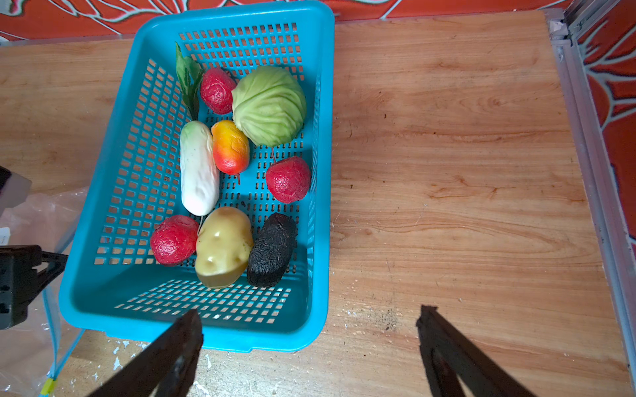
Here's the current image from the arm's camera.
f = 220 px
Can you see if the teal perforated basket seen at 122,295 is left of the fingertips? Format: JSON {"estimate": true}
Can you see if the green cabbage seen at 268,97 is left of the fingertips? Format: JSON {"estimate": true}
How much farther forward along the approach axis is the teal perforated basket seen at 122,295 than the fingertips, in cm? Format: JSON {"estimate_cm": 11.0}
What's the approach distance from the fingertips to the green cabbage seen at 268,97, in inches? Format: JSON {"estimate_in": 9.0}
